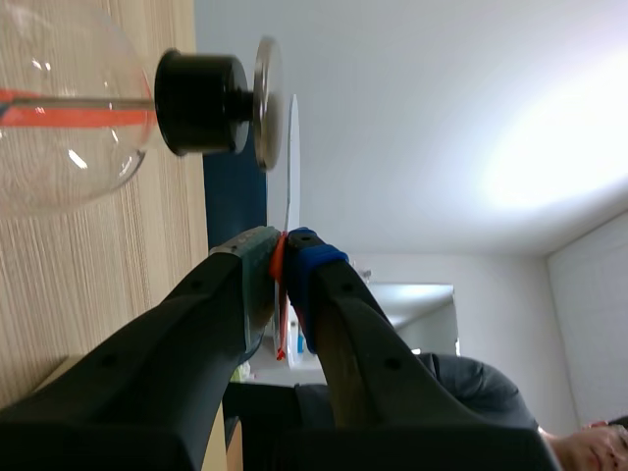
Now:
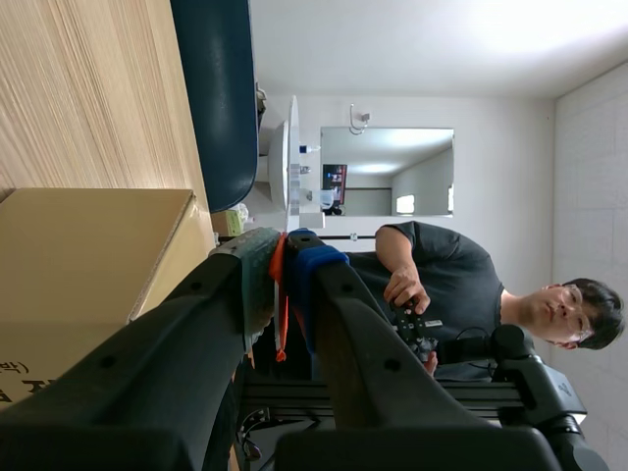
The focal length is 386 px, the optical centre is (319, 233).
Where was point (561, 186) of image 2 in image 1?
[569, 341]
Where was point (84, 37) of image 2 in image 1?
[141, 231]
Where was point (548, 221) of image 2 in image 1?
[563, 378]
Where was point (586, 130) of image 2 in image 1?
[581, 286]
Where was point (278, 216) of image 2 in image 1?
[281, 372]
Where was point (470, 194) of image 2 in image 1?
[477, 349]
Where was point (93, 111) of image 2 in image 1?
[136, 286]
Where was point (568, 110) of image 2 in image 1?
[560, 266]
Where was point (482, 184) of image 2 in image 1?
[488, 339]
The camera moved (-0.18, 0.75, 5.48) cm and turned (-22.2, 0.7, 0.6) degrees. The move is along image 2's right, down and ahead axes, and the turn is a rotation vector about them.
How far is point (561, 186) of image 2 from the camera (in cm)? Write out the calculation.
In image 1: (569, 341)
Lens distortion: small
Corrected for the turn = (569, 341) rotated by (22.2, -0.7, -0.6) degrees = (555, 186)
Disparity in x = 555 - 561 = -6 px, too small to triangulate
Depth ~ 243.4 cm
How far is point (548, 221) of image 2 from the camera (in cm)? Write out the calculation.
In image 1: (563, 378)
Lens distortion: small
Corrected for the turn = (563, 378) rotated by (22.2, -0.7, -0.6) degrees = (542, 219)
Disparity in x = 542 - 548 = -6 px, too small to triangulate
Depth ~ 251.5 cm
